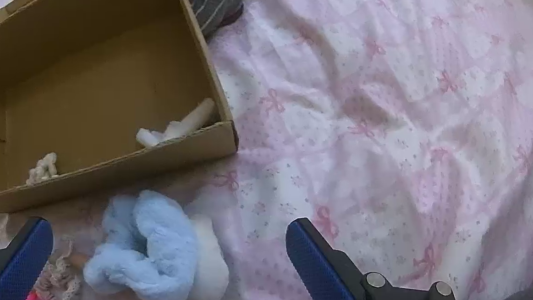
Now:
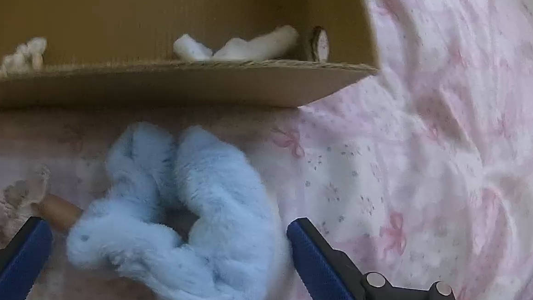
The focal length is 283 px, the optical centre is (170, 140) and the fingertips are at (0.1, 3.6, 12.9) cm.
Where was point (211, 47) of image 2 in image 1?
[163, 130]
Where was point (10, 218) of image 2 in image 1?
[52, 272]
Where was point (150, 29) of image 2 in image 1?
[121, 128]
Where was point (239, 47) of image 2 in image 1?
[175, 127]
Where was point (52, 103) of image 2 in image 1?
[67, 195]
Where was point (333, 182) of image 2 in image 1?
[260, 200]
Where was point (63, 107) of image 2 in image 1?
[76, 196]
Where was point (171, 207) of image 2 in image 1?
[141, 240]
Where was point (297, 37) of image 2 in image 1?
[214, 105]
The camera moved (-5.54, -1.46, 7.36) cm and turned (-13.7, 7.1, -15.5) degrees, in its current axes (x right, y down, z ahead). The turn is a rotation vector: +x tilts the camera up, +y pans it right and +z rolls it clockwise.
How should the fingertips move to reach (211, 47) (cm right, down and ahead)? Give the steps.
Same point in image 1: (163, 130)
Lens distortion: small
Corrected for the turn = (163, 130) rotated by (13.7, -7.1, 15.5) degrees = (139, 54)
Shift in x = 139 − 211 = -72 px
Pixels from centre = 139 − 170 = -31 px
Depth = (focal length × move right − pixels from centre × move ahead) ÷ shift = (283 × (-5.54) − (-31) × 7.36) ÷ (-72) = (-1567.82 − (-228.16)) ÷ (-72) = -1339.66 ÷ (-72) = 18.6 cm
Right of the camera ≈ 2.8 cm
Down from the camera ≈ -6.4 cm
Offset = (right, down, depth) − fingertips = (2.8, -6.4, 18.6) − (0.1, 3.6, 12.9) = (2.7, -10.0, 5.7) cm
If I closed now, would that point be between the fingertips? no
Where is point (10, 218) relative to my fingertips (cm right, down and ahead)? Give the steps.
Same point in image 1: (52, 272)
Lens distortion: too large to triangulate
Depth by eye ≈ 14.1 cm
Right of the camera ≈ -9.3 cm
Down from the camera ≈ 4.5 cm
Offset = (right, down, depth) − fingertips = (-9.3, 4.5, 14.1) − (0.1, 3.6, 12.9) = (-9.4, 0.9, 1.2) cm
If I closed now, would that point be between the fingertips? no
